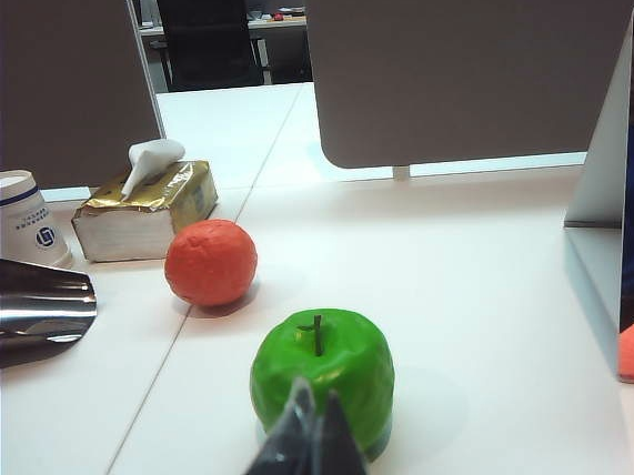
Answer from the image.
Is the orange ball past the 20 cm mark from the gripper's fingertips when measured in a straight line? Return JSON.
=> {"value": true}
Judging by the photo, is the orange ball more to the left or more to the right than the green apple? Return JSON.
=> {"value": "left"}
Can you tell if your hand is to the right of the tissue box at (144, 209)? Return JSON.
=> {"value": true}
